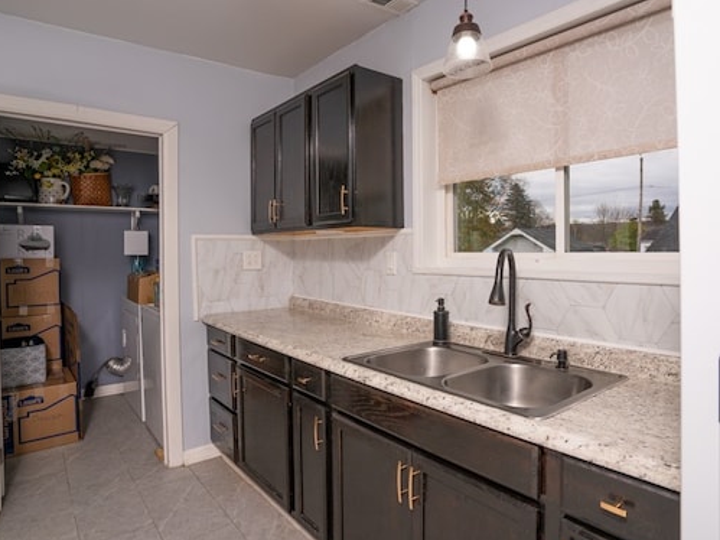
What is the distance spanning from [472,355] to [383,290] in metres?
0.76

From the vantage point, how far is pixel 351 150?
212cm

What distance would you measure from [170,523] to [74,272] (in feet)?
8.63

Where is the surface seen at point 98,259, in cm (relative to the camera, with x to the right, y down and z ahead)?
(-226, -10, 415)

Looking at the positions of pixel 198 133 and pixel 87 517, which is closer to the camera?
pixel 87 517

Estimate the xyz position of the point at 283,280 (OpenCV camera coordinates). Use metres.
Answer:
(-0.52, 0.07, 3.23)

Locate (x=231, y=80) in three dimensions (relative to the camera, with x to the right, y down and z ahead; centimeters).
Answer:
(-81, -120, 296)

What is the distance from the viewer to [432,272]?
217 centimetres

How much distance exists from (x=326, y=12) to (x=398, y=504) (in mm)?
2165

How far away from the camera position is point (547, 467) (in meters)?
1.07

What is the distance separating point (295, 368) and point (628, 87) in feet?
5.28

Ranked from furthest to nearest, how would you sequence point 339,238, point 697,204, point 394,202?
1. point 339,238
2. point 394,202
3. point 697,204

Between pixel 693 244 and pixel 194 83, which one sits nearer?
pixel 693 244

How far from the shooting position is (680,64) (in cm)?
73

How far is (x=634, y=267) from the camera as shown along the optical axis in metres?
1.56

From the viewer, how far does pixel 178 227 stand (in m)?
2.79

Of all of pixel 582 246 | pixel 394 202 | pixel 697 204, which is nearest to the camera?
pixel 697 204

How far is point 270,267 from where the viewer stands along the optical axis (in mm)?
3172

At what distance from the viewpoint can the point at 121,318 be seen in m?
4.17

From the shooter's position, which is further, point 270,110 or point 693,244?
point 270,110

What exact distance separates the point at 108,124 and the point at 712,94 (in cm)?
271

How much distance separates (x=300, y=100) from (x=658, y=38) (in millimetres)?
1612

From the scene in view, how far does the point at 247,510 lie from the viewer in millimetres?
2345
